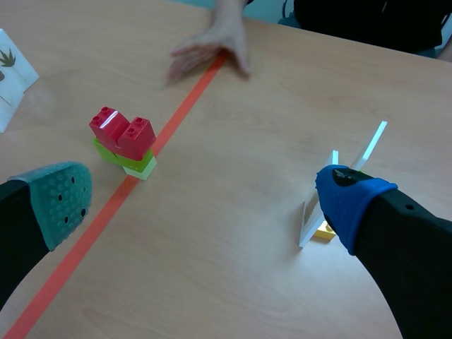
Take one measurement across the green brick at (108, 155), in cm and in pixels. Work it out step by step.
True size ≈ 4.4 cm
Edges: (93, 143), (119, 164)
Apparent size = √((119 − 93)² + (164 − 143)²) = 33 px
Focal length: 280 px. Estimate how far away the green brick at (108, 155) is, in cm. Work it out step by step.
Distance from the camera = focal length × true size / apparent size = 280 × 4.4 / 33 = 37.3 cm
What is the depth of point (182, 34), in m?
0.588
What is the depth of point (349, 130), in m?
0.444
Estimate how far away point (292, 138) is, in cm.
43.4
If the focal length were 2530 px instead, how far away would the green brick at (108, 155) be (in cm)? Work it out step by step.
Distance from the camera = focal length × true size / apparent size = 2530 × 4.4 / 33 = 337.3 cm
